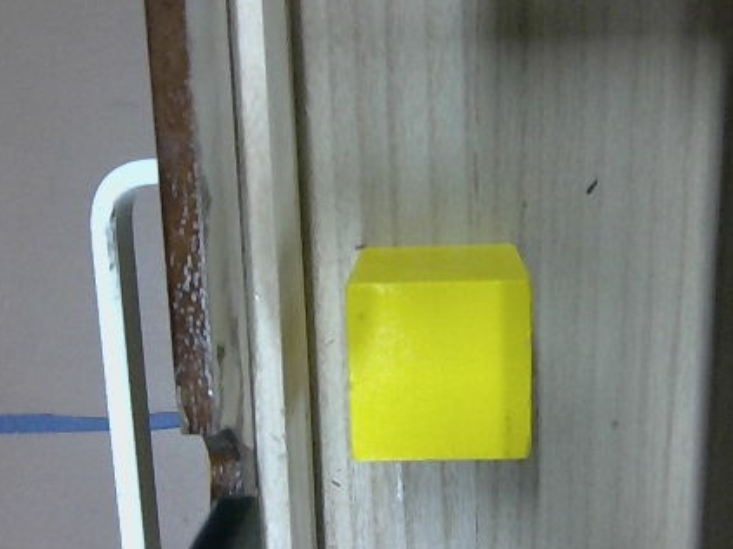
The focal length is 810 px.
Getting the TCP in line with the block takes 0.013 m left and 0.026 m up.
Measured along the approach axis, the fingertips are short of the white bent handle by 0.071 m.
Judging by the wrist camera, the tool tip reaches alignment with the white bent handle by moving up.
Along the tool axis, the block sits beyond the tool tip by 0.057 m.
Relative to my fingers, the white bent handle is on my left.
